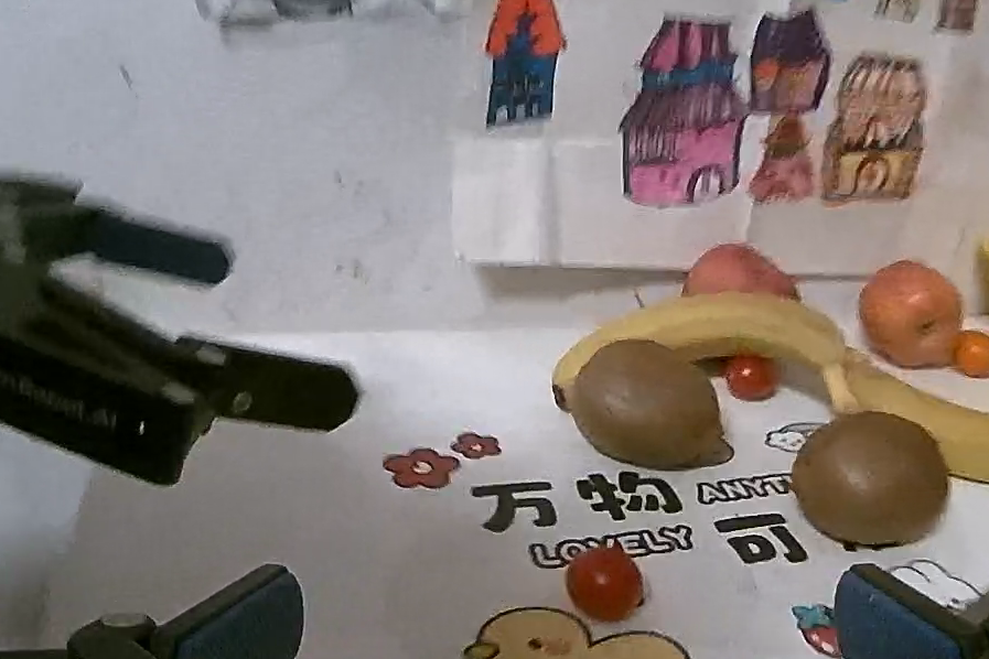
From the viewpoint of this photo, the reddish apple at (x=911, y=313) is 0.46 meters away.
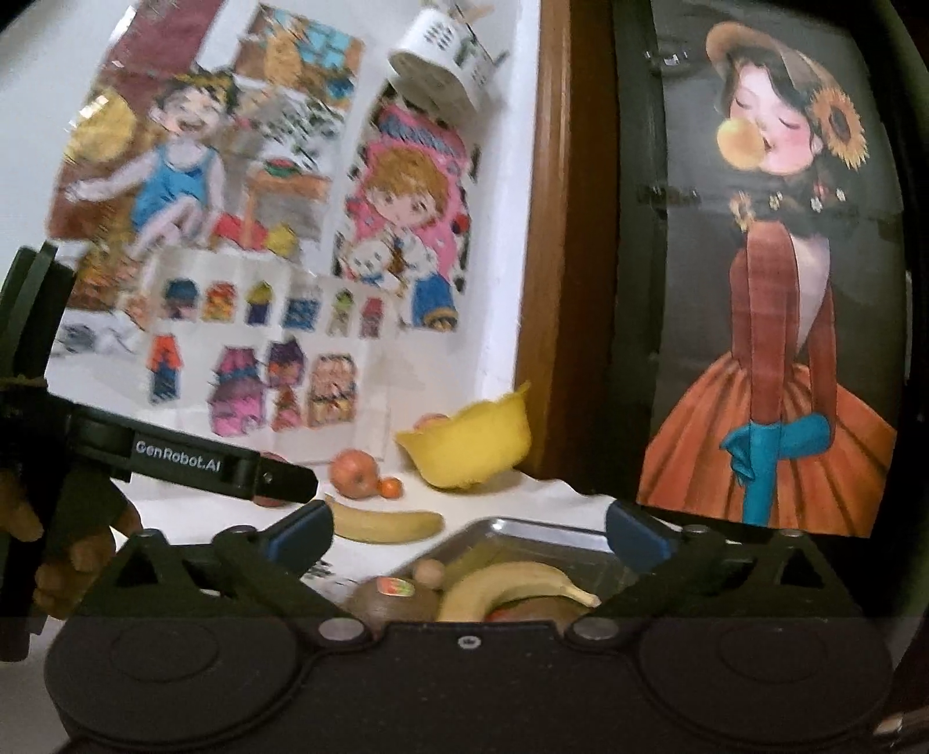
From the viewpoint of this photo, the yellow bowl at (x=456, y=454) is 0.57 meters away.
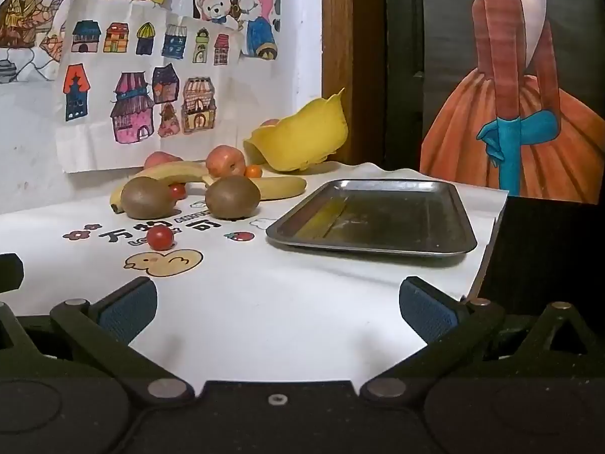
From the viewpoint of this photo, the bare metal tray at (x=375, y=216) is 0.46 meters away.
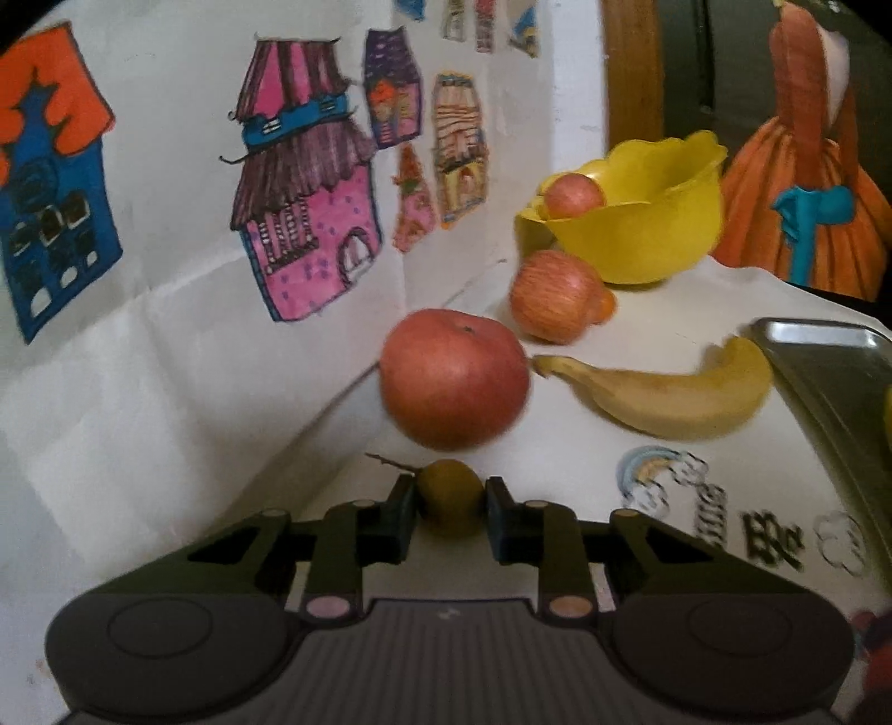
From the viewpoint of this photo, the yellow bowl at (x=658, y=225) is 0.28 meters away.
